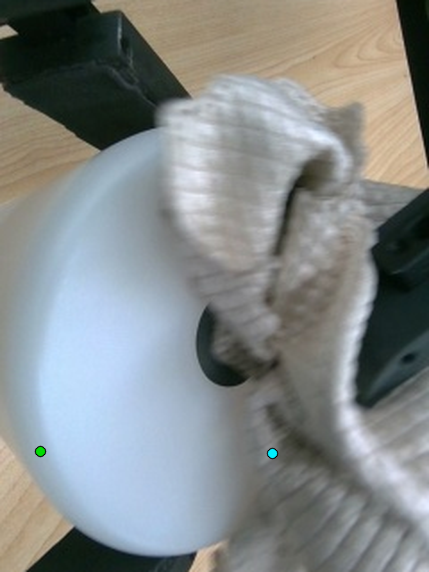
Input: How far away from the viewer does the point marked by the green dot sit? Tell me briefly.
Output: The camera is 5.1 cm from the point marked by the green dot.
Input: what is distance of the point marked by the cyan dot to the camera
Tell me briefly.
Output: That's 6.8 cm.
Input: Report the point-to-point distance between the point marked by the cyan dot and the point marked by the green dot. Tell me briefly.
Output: roughly 3.8 cm
